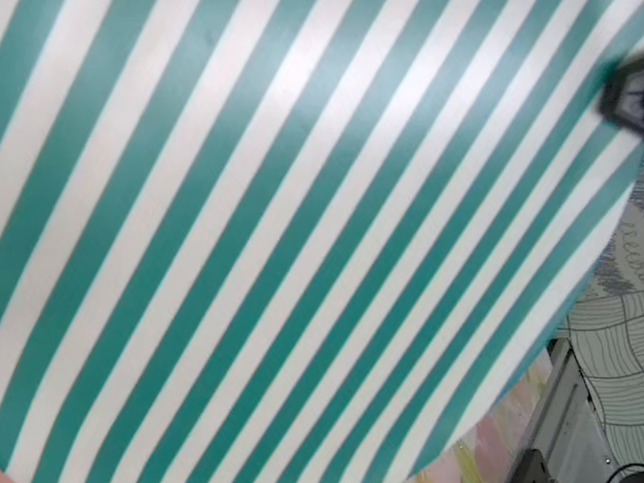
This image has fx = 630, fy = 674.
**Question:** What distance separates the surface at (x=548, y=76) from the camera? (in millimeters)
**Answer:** 203

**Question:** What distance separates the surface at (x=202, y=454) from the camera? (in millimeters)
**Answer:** 185

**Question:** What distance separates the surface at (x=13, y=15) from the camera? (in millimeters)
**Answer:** 117

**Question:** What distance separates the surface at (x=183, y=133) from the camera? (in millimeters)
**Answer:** 147

